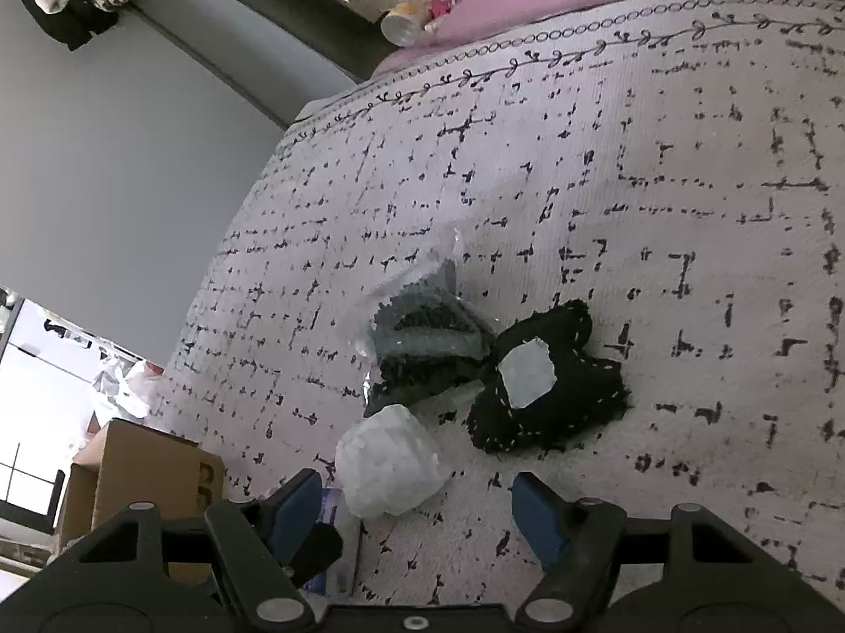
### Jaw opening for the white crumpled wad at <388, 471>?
4.4 centimeters

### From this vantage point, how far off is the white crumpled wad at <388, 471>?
17.9 centimeters

